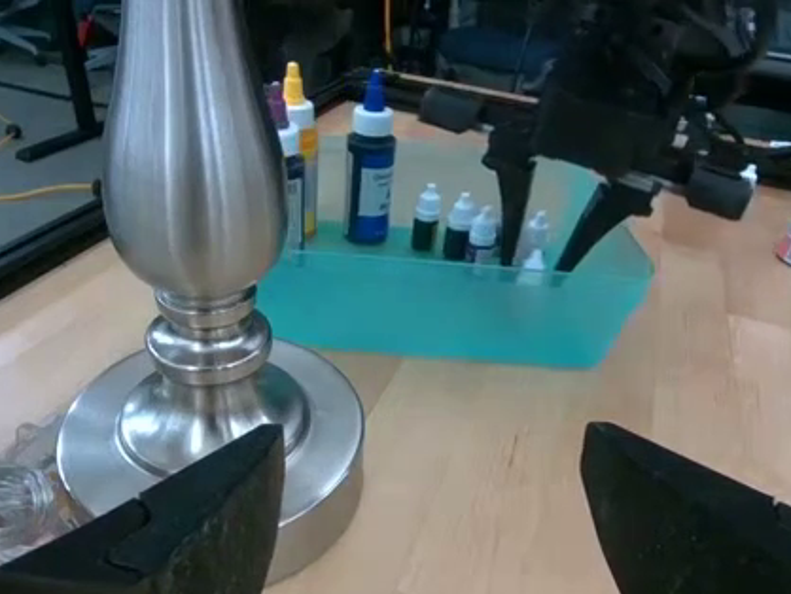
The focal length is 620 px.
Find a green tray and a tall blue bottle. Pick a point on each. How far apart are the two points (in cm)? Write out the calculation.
Green tray: at (371, 299), depth ≈ 33.4 cm
Tall blue bottle: at (371, 139), depth ≈ 41.9 cm
Gap across the image ≈ 11.7 cm
Depth gap = 41.9 - 33.4 = 8.5 cm
Total distance = √(gap across the image² + depth gap²) = √(11.7² + 8.5²) = 14.5 cm
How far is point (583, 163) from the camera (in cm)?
29.1
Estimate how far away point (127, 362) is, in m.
0.28
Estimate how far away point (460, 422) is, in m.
0.32
